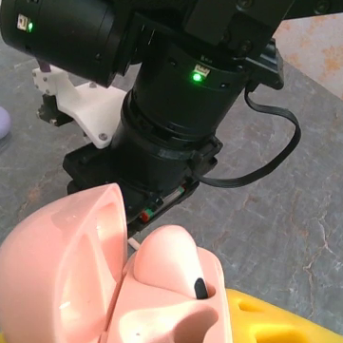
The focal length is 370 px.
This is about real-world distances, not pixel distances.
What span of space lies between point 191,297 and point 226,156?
0.408 m

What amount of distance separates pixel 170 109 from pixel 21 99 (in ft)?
0.966

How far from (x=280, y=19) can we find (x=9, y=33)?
0.127 meters

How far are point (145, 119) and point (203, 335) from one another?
15.9cm

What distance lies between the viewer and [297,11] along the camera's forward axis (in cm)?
15.2

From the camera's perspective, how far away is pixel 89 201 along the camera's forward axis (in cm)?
7.0

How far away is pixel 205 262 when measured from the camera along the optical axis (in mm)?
78

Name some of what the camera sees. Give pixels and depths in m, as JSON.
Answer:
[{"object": "earbud", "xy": [170, 257], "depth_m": 0.069}, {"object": "charging case", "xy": [137, 342], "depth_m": 0.059}]

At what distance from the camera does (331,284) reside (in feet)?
1.234

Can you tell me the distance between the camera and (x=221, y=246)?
1.208 feet

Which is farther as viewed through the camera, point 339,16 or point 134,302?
point 339,16

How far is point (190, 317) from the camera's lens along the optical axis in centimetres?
6.4

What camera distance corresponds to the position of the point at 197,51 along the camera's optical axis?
0.178 meters

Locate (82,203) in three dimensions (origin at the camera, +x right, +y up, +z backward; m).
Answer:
(-0.016, -0.006, -0.069)

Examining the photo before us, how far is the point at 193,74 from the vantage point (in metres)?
0.180

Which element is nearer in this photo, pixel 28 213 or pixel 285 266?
pixel 28 213

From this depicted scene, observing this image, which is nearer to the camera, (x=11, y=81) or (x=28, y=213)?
(x=28, y=213)

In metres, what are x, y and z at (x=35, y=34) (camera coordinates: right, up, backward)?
(-0.066, 0.066, -0.179)
